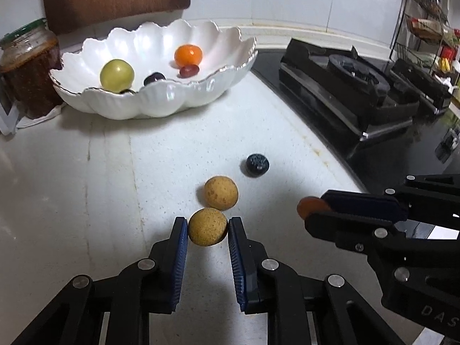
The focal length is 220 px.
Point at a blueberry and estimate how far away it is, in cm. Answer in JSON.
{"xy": [256, 165], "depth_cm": 18.9}
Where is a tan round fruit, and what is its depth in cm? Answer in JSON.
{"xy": [206, 226], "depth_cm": 11.1}
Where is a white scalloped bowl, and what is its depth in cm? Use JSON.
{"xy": [174, 96], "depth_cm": 19.0}
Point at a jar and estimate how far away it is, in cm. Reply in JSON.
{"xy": [29, 71], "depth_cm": 20.2}
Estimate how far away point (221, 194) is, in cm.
16.0
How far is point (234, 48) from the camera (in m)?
0.299
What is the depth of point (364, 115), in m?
0.211
